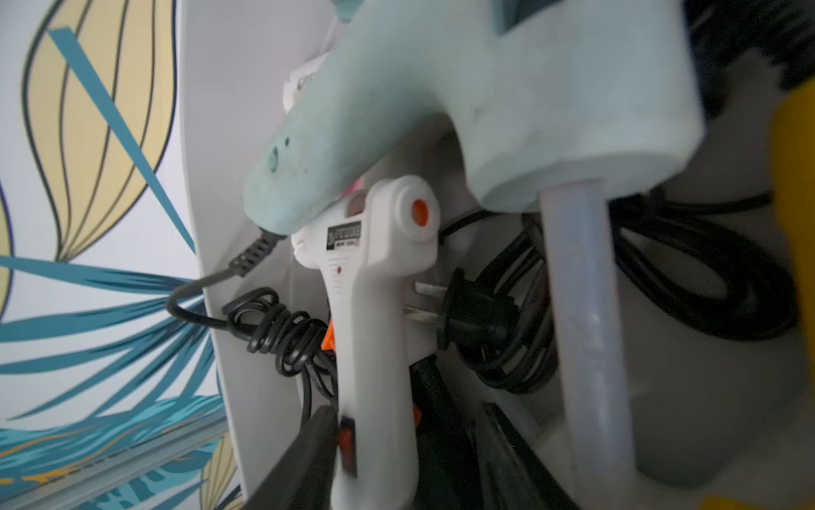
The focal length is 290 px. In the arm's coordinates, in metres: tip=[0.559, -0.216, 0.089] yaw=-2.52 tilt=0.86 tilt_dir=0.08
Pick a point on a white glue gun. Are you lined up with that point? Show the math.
White glue gun: pixel (369, 243)
Spot straight below the gripper: (407, 415)
Offset right in the image ~ -0.007 m
Offset up in the image ~ 0.053 m
Image right, in the arm's axes = (cos(yaw), sin(yaw)) = (cos(-2.52), sin(-2.52)) = (-0.813, -0.582)
Image up, in the arm's axes = (-sin(yaw), cos(yaw)) = (0.582, -0.813)
Move = offset right * image right + offset up * image up = -0.007 * (-0.813, -0.582) + 0.053 * (0.582, -0.813) = (0.037, -0.039) m
New position = tip + move = (0.559, -0.216) + (0.037, -0.039) = (0.596, -0.255) m
Distance to move = sqrt(0.037**2 + (-0.039)**2) = 0.054 m
Lined up (within 0.02 m)? 0.054 >= 0.02, so no
